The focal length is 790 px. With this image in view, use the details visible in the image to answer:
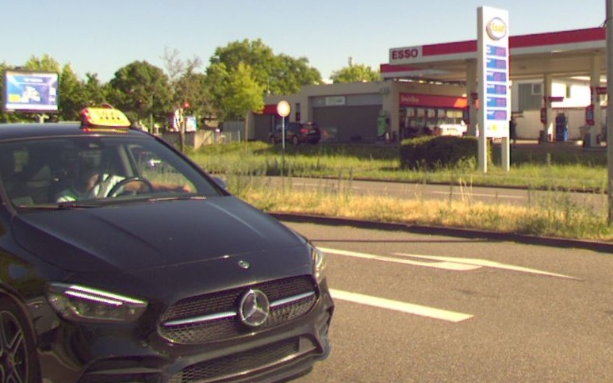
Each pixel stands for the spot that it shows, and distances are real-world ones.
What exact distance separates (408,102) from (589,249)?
4718 centimetres

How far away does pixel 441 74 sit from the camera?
50.6 meters

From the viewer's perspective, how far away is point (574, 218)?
989cm

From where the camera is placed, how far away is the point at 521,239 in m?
9.66

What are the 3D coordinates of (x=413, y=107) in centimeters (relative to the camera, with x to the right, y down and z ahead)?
(771, -582, 5594)

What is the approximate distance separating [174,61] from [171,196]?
1710 inches

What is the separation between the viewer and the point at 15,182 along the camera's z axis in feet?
18.8

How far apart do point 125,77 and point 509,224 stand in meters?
67.6

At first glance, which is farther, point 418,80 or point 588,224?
point 418,80

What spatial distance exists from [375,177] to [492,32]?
7.40 meters

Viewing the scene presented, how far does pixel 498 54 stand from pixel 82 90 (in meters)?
48.5

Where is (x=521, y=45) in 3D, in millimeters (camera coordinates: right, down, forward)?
(10834, -7108, 38497)

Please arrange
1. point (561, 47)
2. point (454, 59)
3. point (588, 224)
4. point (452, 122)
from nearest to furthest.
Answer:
point (588, 224), point (561, 47), point (454, 59), point (452, 122)

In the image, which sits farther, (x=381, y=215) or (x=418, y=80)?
(x=418, y=80)

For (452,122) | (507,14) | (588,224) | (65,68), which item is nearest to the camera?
(588,224)

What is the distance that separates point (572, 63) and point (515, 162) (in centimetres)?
1146

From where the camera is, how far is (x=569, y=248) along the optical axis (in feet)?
30.1

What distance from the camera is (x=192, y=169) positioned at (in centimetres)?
567

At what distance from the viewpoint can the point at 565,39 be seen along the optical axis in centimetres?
3660

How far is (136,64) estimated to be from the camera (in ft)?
247

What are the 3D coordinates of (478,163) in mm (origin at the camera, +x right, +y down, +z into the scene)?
(6764, -1051, 30554)

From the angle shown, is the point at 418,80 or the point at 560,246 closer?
the point at 560,246

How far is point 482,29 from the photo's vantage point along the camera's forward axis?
30.1 m
